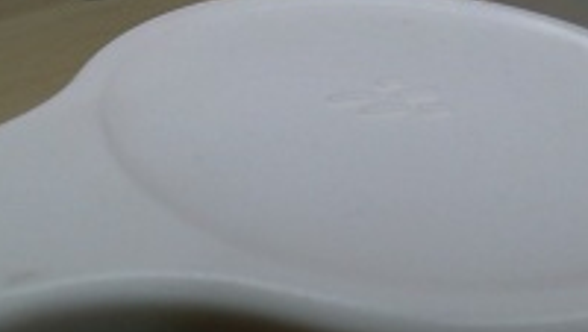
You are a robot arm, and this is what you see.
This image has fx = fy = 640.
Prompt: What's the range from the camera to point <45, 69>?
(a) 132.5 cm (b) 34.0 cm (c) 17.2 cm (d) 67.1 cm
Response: b

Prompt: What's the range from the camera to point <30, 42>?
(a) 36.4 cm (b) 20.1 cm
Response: a

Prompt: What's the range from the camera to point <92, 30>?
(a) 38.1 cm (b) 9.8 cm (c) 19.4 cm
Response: a

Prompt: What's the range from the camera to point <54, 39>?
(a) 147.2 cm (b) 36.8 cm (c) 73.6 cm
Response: b

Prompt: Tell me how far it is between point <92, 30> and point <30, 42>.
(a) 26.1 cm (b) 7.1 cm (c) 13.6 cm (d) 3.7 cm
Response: d

